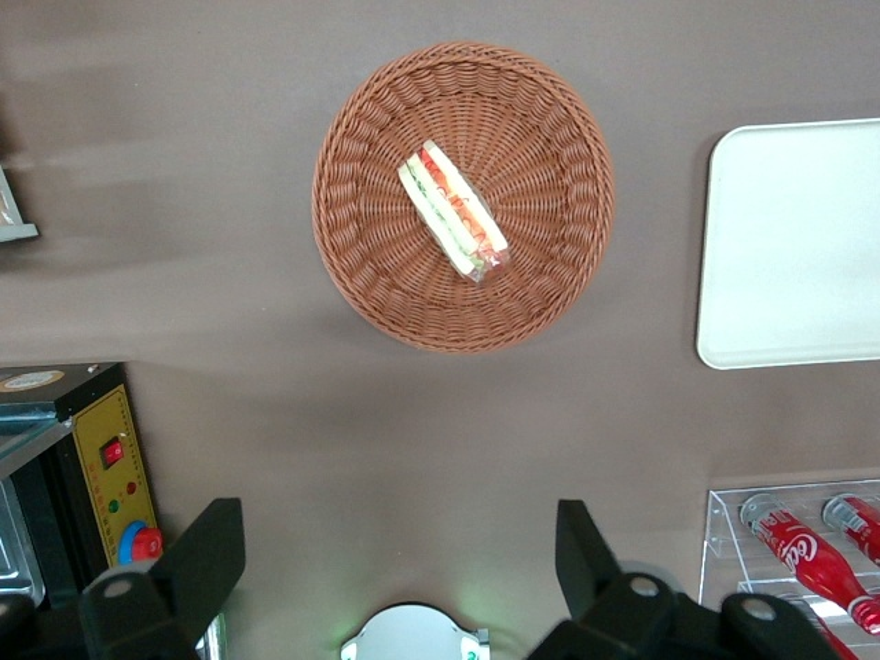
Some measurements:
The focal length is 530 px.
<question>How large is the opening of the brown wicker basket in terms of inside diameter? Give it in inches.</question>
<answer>10.8 inches</answer>
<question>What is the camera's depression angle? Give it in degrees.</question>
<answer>75°</answer>
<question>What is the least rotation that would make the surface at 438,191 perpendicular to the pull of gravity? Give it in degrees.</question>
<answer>46°</answer>
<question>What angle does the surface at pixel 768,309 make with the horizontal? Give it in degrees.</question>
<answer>1°</answer>
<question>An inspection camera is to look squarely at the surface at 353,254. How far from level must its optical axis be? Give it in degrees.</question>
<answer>34°</answer>
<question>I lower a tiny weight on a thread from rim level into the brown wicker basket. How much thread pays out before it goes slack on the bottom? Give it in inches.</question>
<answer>1.8 inches</answer>
